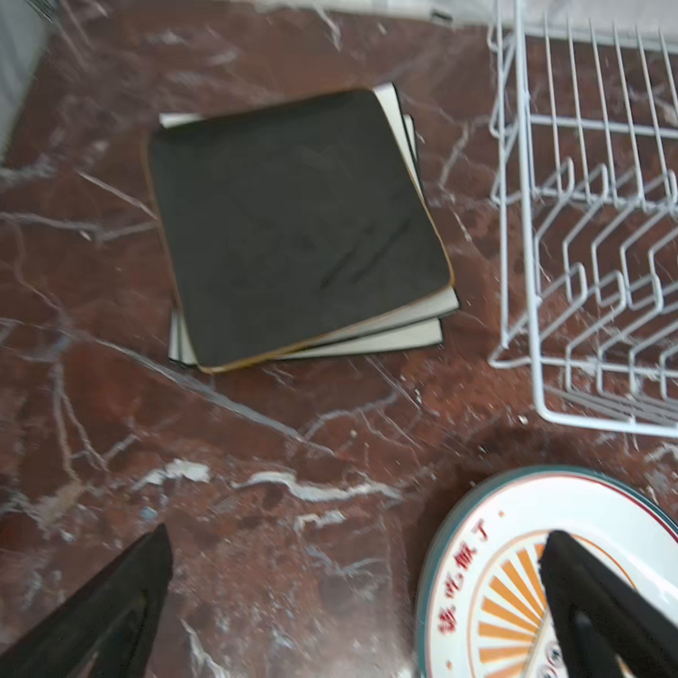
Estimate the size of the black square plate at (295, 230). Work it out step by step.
Actual size ≈ 20.9 cm
Edge pixels: (164, 246), (429, 212)
Apparent size = sqrt((429 - 164)^2 + (246 - 212)^2) = 267 px
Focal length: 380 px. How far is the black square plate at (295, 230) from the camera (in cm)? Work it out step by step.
Distance = focal length * actual size / apparent size = 380 * 20.9 / 267 = 29.7 cm
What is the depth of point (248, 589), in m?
0.267
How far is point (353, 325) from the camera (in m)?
0.282
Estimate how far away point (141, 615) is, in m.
0.084
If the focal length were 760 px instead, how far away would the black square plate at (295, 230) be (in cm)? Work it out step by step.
Distance = focal length * actual size / apparent size = 760 * 20.9 / 267 = 59.5 cm
